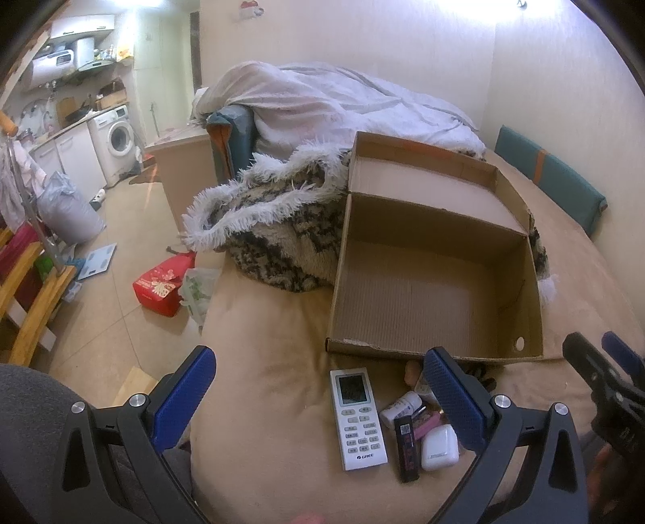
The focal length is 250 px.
<question>Could you estimate how far the white earbud case is from the camera (cm)? Roughly is fine.</question>
<answer>The range from the camera to the white earbud case is 19 cm.</answer>
<question>From the camera, how far is the black lighter-like stick (cm)? Roughly is fine.</question>
<answer>The distance between the lens and the black lighter-like stick is 20 cm.</answer>
<question>Find a shaggy black-and-white throw and give the pixel.</question>
<answer>(278, 225)</answer>
<question>Checking: how far is the red bag from my camera right now (cm)? Roughly is fine.</question>
<answer>The red bag is at a depth of 84 cm.</answer>
<question>Depth of the spot at (324, 64) from the viewer (cm)? Roughly is fine.</question>
<answer>From where the picture was taken, the spot at (324, 64) is about 113 cm away.</answer>
